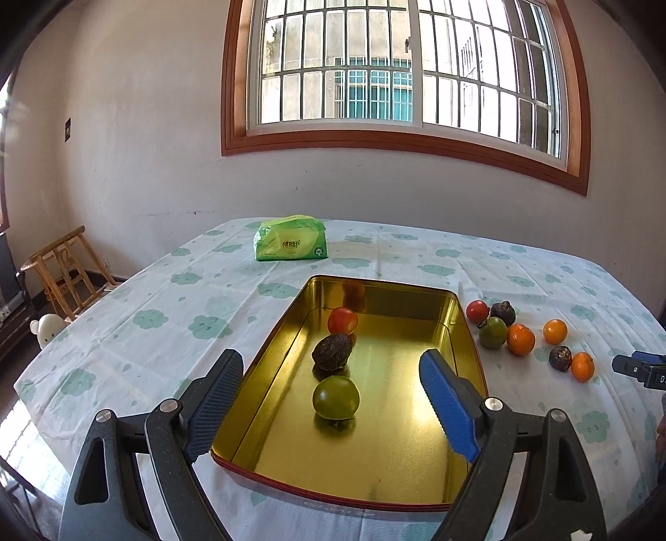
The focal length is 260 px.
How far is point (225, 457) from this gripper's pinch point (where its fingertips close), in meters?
0.11

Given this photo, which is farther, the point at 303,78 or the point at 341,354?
the point at 303,78

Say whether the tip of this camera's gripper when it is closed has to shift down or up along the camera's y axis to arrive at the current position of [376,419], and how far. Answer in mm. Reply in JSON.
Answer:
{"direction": "down", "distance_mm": 78}

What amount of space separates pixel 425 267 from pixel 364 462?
367 millimetres

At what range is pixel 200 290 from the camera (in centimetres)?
36.5

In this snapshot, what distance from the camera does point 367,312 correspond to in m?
0.32

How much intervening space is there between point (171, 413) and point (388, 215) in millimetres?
900

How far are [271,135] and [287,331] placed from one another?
2.802 ft

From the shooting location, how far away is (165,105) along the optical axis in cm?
82.4

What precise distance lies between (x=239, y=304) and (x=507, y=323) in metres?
0.37

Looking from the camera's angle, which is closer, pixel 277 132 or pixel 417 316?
pixel 417 316

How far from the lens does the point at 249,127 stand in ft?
3.05

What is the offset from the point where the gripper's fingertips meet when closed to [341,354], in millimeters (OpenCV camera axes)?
(10, 30, 93)

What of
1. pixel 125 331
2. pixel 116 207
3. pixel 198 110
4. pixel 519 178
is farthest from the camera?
pixel 116 207

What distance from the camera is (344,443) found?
6.62 inches

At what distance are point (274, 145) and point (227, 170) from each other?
0.791ft

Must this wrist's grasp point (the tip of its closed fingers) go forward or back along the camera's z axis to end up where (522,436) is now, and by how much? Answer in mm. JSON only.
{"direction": "back", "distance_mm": 80}

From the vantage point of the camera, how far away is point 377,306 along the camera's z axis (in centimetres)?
30.8

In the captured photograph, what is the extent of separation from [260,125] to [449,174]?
796 millimetres

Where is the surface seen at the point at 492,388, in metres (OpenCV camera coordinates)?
(0.162, 0.106, 0.204)

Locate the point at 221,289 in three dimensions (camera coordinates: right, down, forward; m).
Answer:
(-0.169, 0.011, 0.369)

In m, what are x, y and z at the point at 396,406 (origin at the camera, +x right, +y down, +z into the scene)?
(0.056, 0.107, 0.198)

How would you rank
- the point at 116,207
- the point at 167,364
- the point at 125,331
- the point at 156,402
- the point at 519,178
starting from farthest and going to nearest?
the point at 116,207
the point at 519,178
the point at 125,331
the point at 167,364
the point at 156,402

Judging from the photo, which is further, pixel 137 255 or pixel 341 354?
pixel 137 255

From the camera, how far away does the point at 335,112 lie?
933mm

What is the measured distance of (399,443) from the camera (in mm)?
166

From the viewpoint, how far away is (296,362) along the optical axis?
24.6 centimetres
